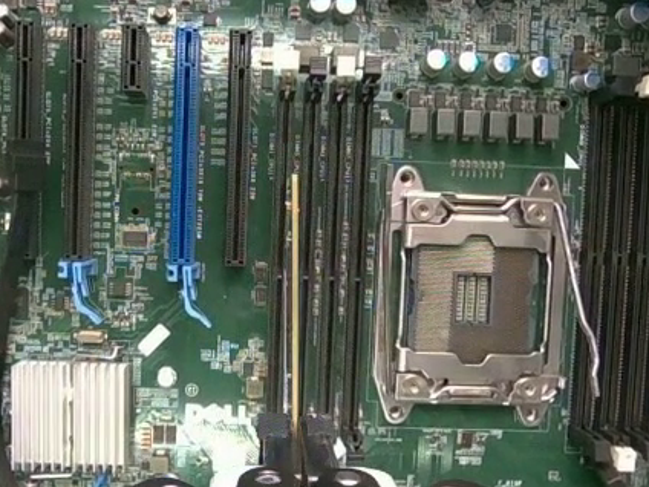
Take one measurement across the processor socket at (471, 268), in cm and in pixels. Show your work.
Physical span ≈ 8.3 cm
Edge pixels: (468, 404), (474, 194)
Span in pixels = √((474 − 468)² + (404 − 194)²) = 210 px
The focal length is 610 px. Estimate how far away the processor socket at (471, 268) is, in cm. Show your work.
Depth = focal length × physical span / span in pixels = 610 × 8.3 / 210 = 24.1 cm
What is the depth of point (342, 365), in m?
0.240
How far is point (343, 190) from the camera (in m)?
0.237
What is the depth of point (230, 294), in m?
0.240
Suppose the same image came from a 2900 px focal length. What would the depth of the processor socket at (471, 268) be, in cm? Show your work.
Depth = focal length × physical span / span in pixels = 2900 × 8.3 / 210 = 114.6 cm
